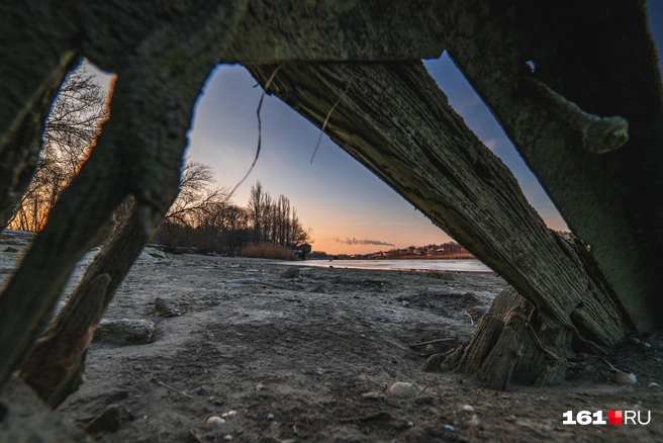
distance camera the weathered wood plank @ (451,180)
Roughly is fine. 550mm
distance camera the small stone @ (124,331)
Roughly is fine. 827mm
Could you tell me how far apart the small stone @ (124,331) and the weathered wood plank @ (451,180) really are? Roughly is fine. 805mm
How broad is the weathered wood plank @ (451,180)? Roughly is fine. 141mm
